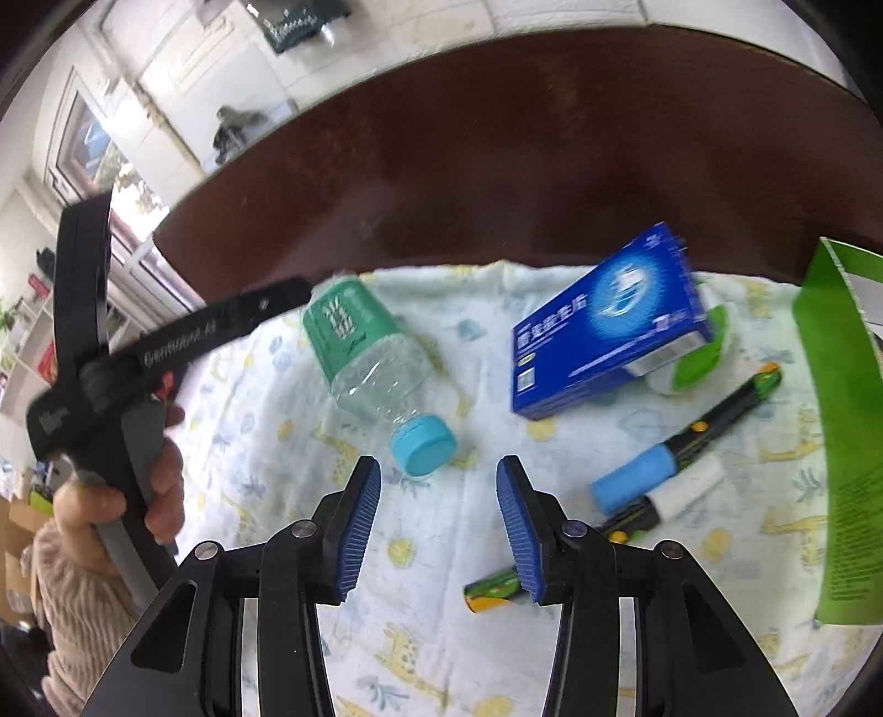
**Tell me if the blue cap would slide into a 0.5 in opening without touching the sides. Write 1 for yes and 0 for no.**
0

